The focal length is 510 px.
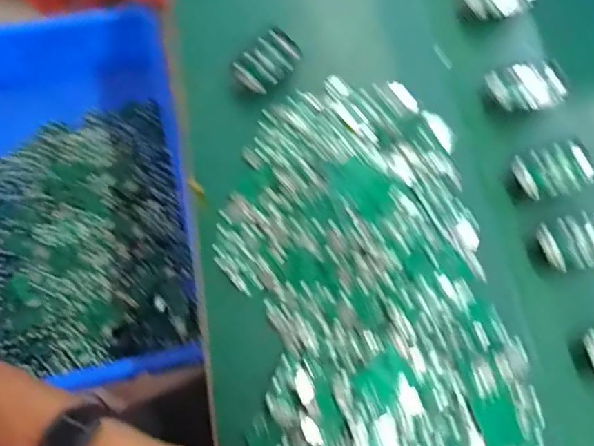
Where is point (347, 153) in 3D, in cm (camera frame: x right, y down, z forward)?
(5.0, -7.0, 53.2)

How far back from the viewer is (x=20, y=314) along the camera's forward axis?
76.4 centimetres

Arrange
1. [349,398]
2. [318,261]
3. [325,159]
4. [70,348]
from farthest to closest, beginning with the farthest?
[70,348] → [325,159] → [318,261] → [349,398]

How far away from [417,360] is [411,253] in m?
0.099

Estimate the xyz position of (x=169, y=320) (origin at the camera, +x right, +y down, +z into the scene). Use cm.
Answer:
(-21.0, 16.0, 81.8)

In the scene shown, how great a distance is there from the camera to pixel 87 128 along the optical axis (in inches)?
36.24

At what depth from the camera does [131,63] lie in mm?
946

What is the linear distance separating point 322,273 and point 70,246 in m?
0.530

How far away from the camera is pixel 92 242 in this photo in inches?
32.62

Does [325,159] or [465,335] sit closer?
[465,335]

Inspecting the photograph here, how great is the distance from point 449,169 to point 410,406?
239 millimetres

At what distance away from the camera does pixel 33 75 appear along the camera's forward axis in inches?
36.10

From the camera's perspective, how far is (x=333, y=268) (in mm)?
473

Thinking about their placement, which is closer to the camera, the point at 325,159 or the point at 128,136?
the point at 325,159

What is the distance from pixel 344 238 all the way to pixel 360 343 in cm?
9.6

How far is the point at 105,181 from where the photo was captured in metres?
0.864

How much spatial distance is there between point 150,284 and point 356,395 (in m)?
0.496

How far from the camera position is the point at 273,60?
1.789 ft

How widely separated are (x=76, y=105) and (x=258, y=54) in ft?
1.898

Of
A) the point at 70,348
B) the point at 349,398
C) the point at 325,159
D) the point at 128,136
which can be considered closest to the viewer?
the point at 349,398

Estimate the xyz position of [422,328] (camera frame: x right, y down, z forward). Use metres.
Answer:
(0.110, 0.093, 0.458)

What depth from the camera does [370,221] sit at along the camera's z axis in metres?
0.485

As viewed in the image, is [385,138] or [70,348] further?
[70,348]
